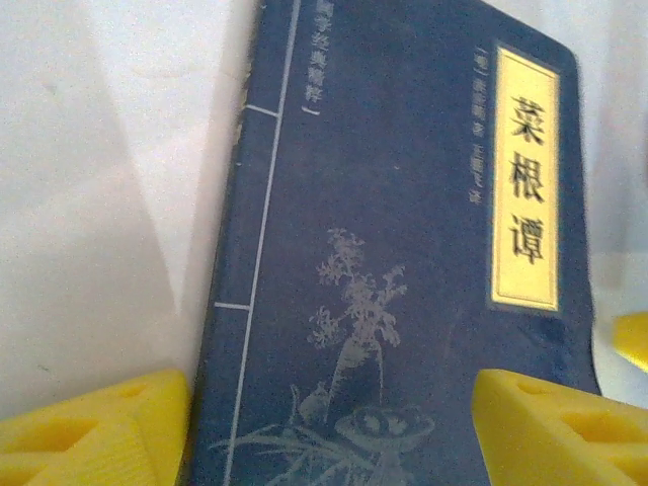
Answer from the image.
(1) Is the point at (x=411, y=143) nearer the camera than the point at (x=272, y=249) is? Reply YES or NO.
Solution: NO.
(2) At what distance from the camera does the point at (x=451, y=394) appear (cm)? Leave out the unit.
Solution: 11.5
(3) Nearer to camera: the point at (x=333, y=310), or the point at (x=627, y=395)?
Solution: point at (x=333, y=310)
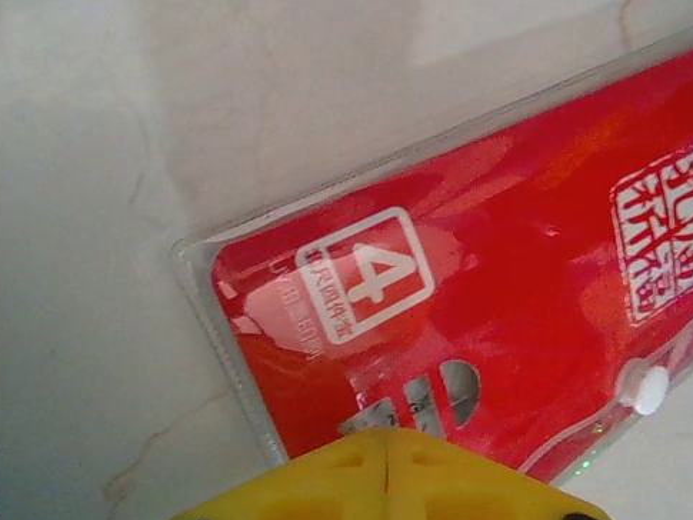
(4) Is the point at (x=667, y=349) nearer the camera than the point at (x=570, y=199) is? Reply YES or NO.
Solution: NO.
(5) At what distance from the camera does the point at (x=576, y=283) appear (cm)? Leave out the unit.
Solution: 11.7
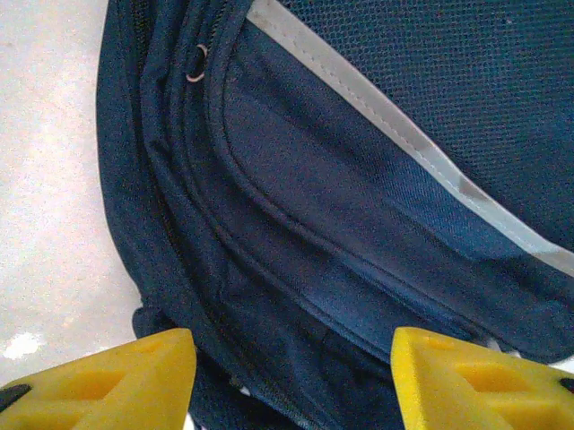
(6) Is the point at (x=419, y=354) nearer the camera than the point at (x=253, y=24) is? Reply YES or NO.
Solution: YES.
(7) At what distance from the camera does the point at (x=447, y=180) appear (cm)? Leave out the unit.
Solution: 15.1
